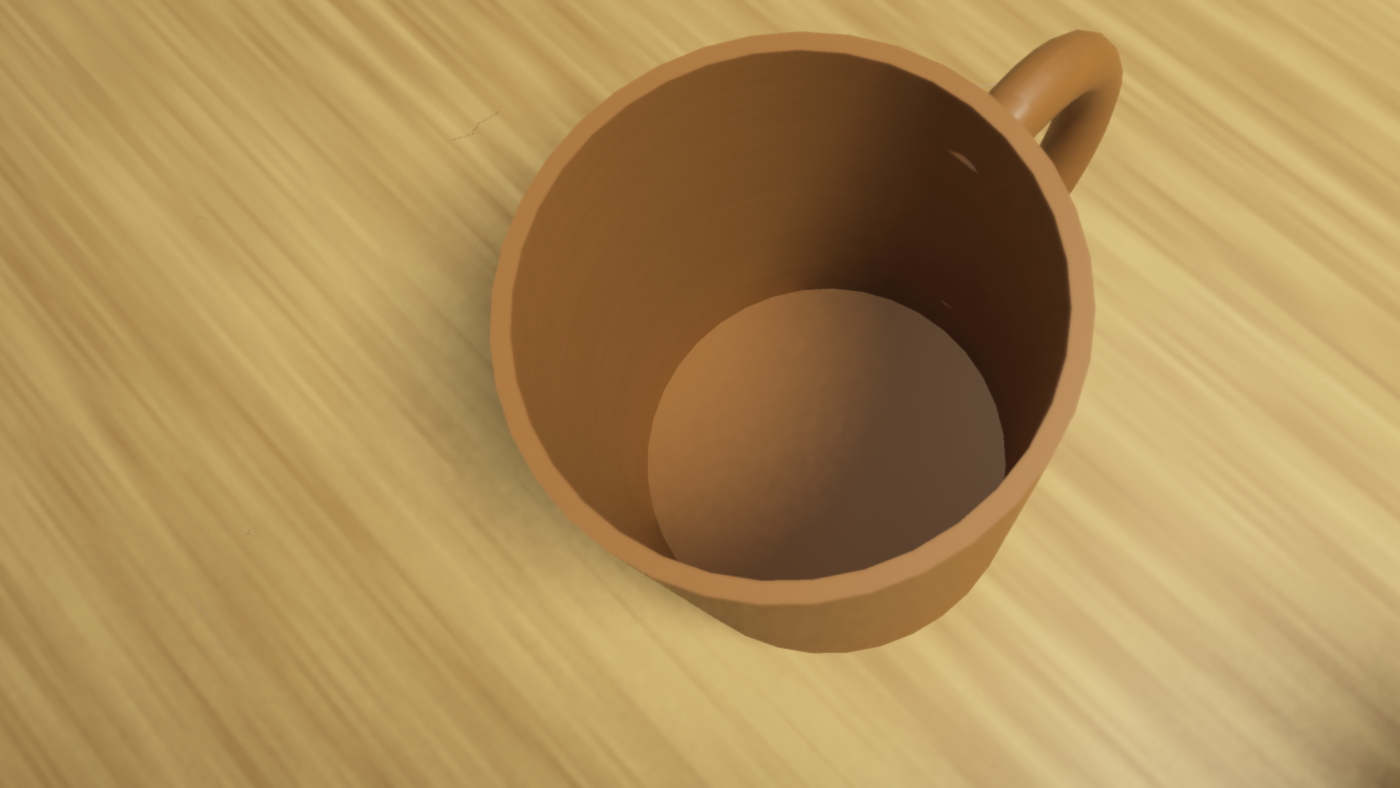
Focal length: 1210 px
measured depth of the spot at x=515, y=80 (cm)	30
measured depth of the spot at x=521, y=373 (cm)	17
measured depth of the mug at pixel x=807, y=323 (cm)	27
measured depth of the spot at x=166, y=701 (cm)	27
measured depth of the spot at x=1333, y=224 (cm)	26
